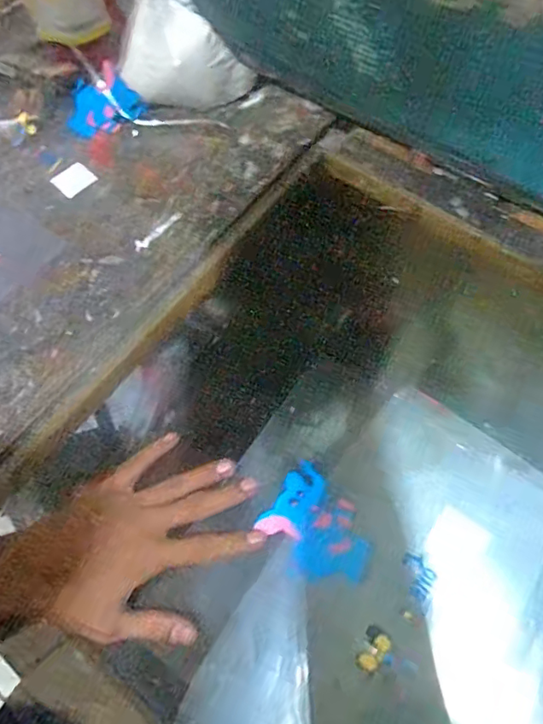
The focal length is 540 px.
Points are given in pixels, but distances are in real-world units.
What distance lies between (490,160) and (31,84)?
0.54 metres

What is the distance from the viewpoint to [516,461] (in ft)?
1.47

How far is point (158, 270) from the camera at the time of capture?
21.23 inches

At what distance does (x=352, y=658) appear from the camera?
0.40 m

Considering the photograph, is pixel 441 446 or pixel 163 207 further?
pixel 163 207

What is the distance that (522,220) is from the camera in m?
0.55

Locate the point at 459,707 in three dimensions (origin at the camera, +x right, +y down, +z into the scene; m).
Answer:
(0.131, 0.240, 0.394)

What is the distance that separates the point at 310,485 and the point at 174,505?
0.364 ft

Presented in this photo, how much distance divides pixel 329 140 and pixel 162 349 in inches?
12.16

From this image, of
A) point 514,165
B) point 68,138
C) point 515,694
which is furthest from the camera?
point 68,138

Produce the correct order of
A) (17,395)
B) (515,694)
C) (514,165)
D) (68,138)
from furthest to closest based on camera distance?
(68,138)
(514,165)
(17,395)
(515,694)

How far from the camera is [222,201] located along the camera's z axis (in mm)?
569

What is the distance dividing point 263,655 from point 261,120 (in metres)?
0.54

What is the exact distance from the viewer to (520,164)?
0.53 metres

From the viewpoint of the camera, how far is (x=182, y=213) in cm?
56.4

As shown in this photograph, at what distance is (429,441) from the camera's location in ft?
1.51

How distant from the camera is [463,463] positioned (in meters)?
0.45

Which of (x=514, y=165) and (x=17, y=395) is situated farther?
(x=514, y=165)

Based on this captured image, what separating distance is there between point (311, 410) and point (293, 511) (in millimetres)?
89

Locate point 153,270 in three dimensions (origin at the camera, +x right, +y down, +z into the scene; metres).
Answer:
(-0.121, -0.095, 0.539)

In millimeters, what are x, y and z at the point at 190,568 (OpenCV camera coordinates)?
(-62, 156, 420)

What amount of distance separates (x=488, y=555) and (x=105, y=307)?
1.310 ft
